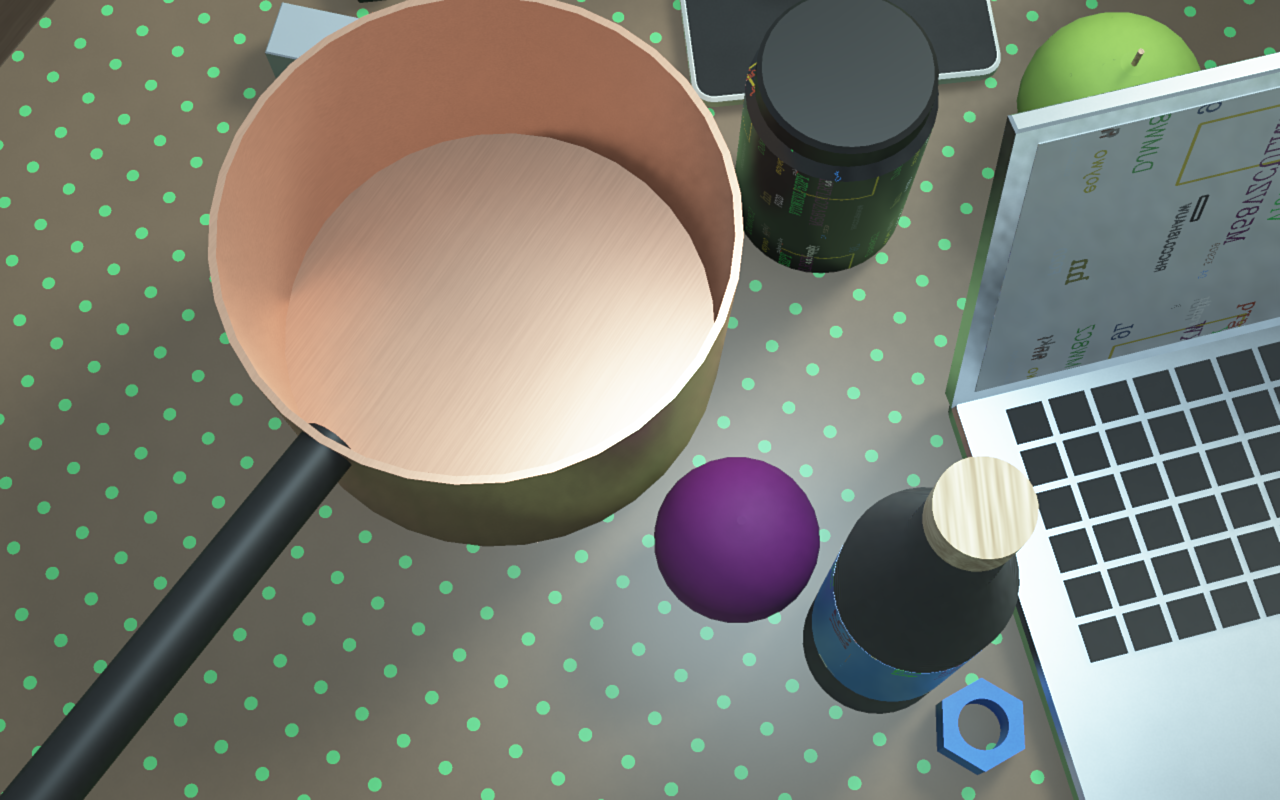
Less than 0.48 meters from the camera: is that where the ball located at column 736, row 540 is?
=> no
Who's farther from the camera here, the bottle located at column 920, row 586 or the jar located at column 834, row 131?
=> the jar
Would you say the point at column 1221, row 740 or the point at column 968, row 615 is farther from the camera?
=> the point at column 1221, row 740
